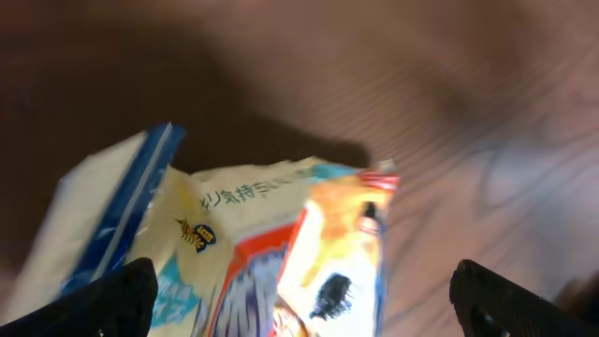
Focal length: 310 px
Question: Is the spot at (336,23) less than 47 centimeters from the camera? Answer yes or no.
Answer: Yes

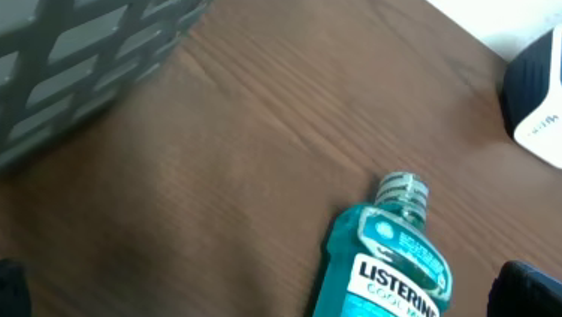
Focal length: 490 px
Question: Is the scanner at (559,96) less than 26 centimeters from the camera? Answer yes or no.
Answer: No

